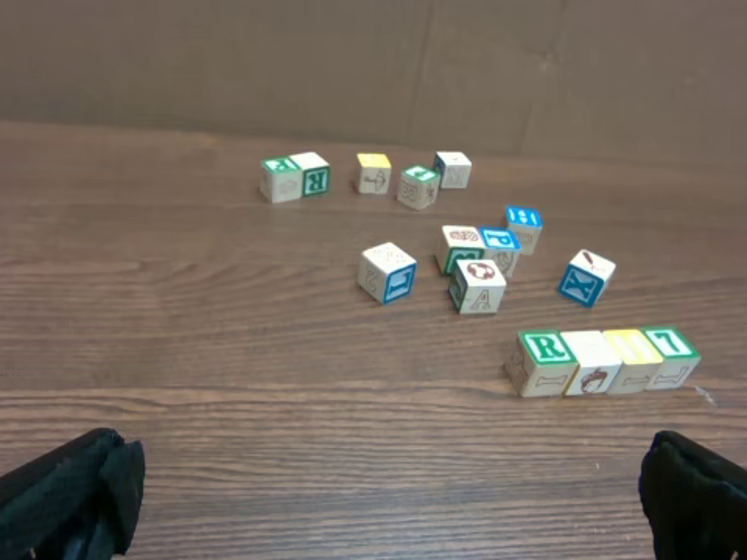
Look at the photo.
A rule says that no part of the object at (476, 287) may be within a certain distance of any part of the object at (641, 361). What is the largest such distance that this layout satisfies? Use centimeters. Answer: 7.2
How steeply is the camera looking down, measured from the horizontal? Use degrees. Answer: 37
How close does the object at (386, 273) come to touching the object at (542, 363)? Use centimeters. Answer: 9.1
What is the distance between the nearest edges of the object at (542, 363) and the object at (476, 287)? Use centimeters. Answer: 5.1
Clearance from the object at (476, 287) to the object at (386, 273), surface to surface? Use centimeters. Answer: 2.8
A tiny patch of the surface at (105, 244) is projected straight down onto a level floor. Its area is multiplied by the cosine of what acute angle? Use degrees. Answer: 0
